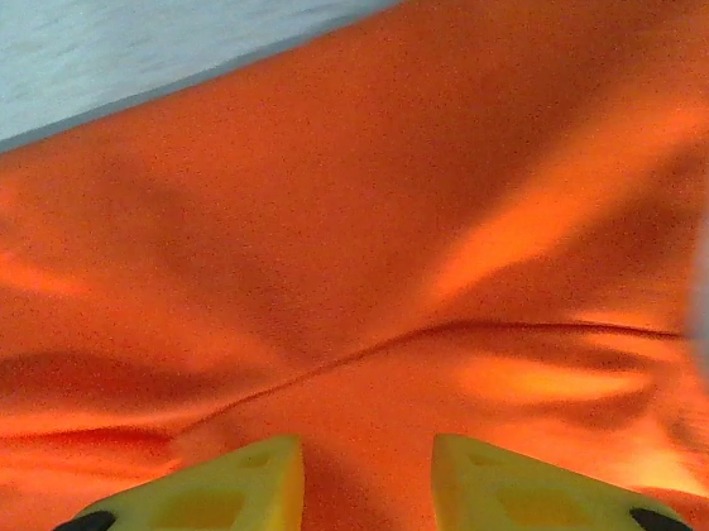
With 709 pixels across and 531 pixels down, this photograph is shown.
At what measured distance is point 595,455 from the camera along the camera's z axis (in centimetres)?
16.0

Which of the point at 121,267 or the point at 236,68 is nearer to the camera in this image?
the point at 236,68

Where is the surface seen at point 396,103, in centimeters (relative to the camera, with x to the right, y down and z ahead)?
(1.4, -5.4, 16.7)

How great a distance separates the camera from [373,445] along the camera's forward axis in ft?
0.568

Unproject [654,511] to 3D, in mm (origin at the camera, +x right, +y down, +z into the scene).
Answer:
(39, 32, 63)

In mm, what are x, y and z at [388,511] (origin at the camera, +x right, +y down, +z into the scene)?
(13, 92, 182)

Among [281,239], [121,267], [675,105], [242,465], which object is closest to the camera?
[242,465]

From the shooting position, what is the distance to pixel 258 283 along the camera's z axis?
19.5cm

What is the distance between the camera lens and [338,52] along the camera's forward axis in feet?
0.556

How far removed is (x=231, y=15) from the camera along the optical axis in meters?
0.182

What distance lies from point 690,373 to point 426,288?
8.6cm

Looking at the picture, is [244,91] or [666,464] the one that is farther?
[244,91]

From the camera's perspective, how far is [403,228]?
173 millimetres

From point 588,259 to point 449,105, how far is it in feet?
0.217

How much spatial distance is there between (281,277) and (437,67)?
0.306 feet

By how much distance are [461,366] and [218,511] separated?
111 millimetres

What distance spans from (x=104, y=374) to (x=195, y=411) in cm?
5.5

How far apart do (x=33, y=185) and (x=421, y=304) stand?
0.606 feet

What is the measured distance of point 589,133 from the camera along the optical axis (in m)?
0.147

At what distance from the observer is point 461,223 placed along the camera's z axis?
164 mm

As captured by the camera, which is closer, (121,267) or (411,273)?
(411,273)

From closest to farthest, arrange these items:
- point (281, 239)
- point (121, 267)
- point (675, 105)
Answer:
point (675, 105) → point (281, 239) → point (121, 267)

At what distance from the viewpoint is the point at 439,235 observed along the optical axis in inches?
6.59
